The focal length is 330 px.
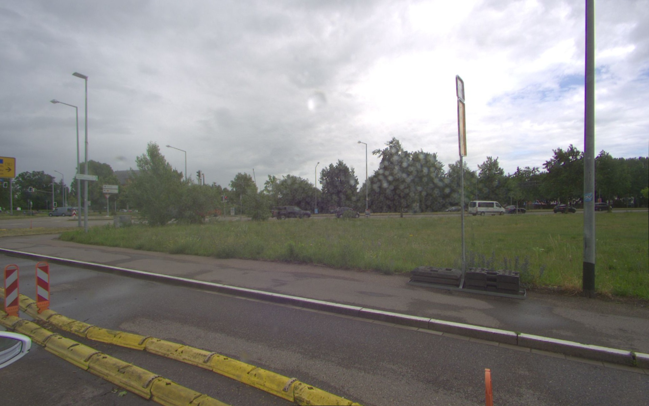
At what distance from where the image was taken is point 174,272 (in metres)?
7.80

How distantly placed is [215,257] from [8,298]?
17194 mm

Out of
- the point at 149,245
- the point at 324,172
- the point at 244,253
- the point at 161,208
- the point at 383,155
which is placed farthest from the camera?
the point at 324,172

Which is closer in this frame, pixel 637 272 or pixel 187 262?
pixel 637 272

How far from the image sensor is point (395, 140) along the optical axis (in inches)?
1789

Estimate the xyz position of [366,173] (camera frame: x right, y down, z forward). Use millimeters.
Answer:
(5423, -4491, 43329)

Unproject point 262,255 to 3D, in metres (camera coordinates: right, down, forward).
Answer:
(-1.75, 1.24, 9.24)

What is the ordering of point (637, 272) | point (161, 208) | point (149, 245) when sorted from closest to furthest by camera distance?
point (637, 272), point (149, 245), point (161, 208)

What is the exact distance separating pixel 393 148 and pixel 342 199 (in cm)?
3219

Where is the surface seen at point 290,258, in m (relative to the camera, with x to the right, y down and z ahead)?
(-0.91, 1.25, 8.69)

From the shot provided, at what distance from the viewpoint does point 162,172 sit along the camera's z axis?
81.3ft

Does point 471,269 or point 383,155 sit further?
point 383,155

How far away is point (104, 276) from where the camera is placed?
26.0 ft

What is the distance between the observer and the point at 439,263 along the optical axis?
8.03 metres

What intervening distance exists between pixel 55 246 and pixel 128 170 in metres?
11.6

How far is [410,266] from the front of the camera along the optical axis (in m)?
7.15

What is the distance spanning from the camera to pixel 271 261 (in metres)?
8.81

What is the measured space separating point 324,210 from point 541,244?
62.8 m

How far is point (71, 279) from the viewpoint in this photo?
7.56 meters

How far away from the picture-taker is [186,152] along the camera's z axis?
4985cm

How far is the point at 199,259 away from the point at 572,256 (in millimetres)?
10307

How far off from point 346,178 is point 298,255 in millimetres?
60628

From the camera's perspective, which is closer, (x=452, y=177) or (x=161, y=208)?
(x=161, y=208)
